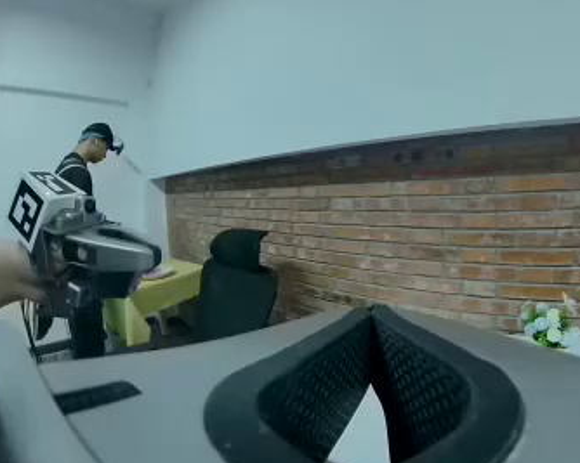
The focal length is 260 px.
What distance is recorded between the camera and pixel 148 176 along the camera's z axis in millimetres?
2512

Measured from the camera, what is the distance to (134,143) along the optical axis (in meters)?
2.469

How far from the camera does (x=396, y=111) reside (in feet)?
2.304

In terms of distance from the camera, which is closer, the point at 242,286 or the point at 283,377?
the point at 283,377

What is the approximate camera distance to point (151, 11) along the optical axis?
7.608 feet

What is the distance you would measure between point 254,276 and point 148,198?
77.19 inches

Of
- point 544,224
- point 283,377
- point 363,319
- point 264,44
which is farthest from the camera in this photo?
point 264,44

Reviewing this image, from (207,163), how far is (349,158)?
0.934 metres

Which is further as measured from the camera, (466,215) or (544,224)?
(466,215)

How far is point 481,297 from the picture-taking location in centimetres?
72.4

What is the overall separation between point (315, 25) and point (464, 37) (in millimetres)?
631

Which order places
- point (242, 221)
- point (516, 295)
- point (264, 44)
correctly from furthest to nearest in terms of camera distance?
point (242, 221)
point (264, 44)
point (516, 295)

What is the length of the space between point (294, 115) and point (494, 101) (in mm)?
755

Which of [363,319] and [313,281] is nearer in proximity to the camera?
[363,319]

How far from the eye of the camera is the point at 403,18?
2.022 ft

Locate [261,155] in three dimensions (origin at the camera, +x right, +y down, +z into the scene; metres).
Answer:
(-0.140, -0.343, 1.200)

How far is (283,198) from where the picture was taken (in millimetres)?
1345

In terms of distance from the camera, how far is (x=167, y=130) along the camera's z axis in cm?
206.3

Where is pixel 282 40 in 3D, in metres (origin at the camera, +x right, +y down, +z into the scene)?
(-0.084, -0.850, 1.024)

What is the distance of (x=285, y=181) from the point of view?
131.9 centimetres

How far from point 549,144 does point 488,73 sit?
295mm

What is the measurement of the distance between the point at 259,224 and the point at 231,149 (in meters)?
0.430

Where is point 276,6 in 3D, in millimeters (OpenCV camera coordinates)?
(-138, -1079, 1031)
